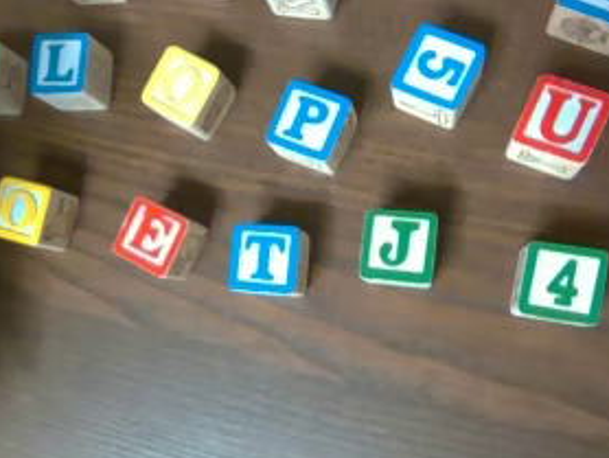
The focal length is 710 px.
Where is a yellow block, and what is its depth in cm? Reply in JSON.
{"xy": [185, 82], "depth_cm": 32.8}
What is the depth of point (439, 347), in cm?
32.1
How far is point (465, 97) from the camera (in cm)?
29.6
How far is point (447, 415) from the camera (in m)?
0.319
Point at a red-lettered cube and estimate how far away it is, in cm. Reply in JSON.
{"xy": [559, 128], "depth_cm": 28.1}
